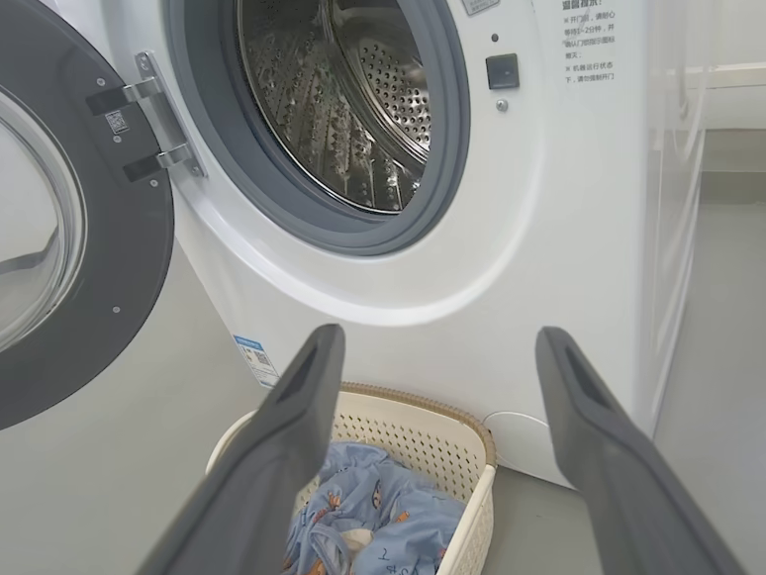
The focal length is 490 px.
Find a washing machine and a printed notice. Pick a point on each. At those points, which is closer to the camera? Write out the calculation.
Washing machine: at (366, 94), depth ~ 80.4 cm
Printed notice: at (586, 12), depth ~ 27.2 cm
Depths: 27.2 < 80.4
Closer: printed notice
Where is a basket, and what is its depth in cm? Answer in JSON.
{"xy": [436, 440], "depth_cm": 56.0}
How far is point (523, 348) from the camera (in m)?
0.451
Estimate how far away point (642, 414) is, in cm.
45.7
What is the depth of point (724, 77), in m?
1.018
